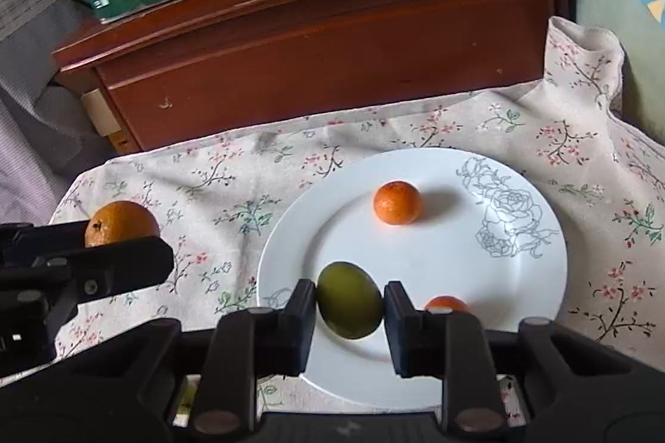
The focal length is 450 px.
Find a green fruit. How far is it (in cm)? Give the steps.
Pixel: (348, 295)
Endpoints: (330, 264), (366, 335)
Apparent size = sqrt((366 - 330)^2 + (335 - 264)^2) = 80 px
Actual size: about 2.5 cm
Depth = focal length * actual size / apparent size = 450 * 2.5 / 80 = 14.1 cm
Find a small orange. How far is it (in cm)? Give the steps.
Pixel: (398, 203)
Endpoints: (373, 202), (421, 202)
Apparent size = 421 - 373 = 48 px
Actual size: about 3.3 cm
Depth = focal length * actual size / apparent size = 450 * 3.3 / 48 = 30.9 cm
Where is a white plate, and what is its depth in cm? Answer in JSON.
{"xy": [488, 243], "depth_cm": 28.6}
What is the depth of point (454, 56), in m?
0.37
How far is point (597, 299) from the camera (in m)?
0.24
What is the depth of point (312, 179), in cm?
37.8
